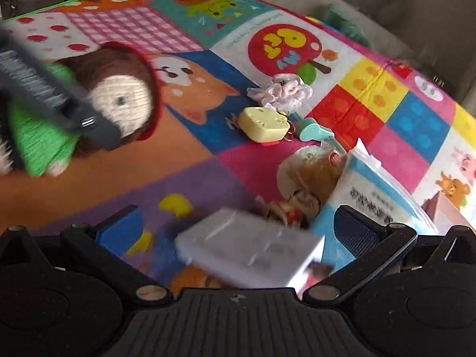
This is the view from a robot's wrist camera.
From the image, the width of the yellow toy at pixel x=263, y=125 is estimated at 5.1 centimeters.
Between the knitted doll at pixel x=121, y=82 and the yellow toy at pixel x=263, y=125, the nearer to the camera turns out to be the knitted doll.
